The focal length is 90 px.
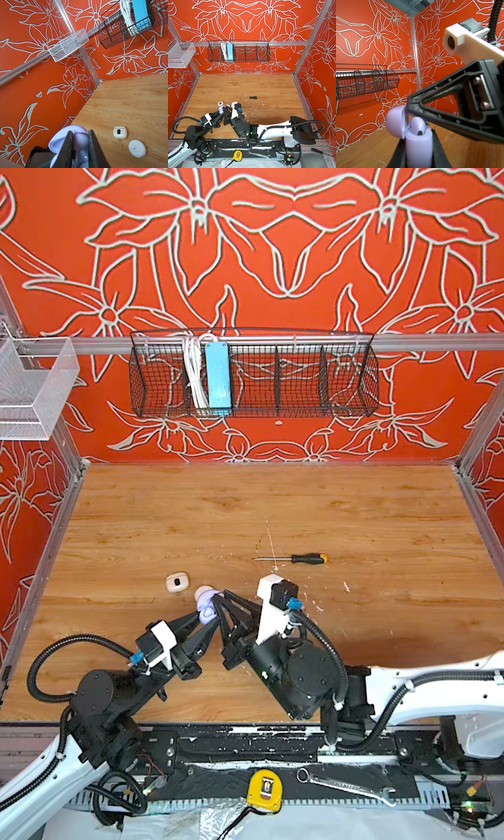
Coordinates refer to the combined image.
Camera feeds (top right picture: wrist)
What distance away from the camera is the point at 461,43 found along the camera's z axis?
12.6 centimetres

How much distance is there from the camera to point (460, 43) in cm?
12.6

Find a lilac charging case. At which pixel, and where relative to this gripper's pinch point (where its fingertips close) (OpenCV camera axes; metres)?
[419,145], offset (0.002, -0.010, -0.032)

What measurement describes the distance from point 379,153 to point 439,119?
516 mm

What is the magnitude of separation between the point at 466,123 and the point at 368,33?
79.5 cm

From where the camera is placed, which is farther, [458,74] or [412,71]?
[412,71]

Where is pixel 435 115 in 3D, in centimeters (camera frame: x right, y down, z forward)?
(1.4, 2.6, 8.7)

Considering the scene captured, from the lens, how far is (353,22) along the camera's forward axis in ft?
1.920

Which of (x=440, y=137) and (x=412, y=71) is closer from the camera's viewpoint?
(x=440, y=137)

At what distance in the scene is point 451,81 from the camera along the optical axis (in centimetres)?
9.3

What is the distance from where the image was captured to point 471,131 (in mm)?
74

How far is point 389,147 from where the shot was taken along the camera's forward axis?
1.613 ft

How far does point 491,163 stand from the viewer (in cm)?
35.7

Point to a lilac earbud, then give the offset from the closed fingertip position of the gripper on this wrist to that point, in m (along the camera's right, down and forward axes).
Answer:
(417, 126), offset (0.001, -0.018, -0.024)

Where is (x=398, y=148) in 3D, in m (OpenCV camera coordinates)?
(-0.016, 0.045, 0.072)

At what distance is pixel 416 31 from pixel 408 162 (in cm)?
109.5

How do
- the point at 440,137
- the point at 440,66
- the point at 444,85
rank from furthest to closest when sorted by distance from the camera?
the point at 440,66
the point at 440,137
the point at 444,85

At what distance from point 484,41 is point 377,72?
69.6cm

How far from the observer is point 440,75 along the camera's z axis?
34.70 inches
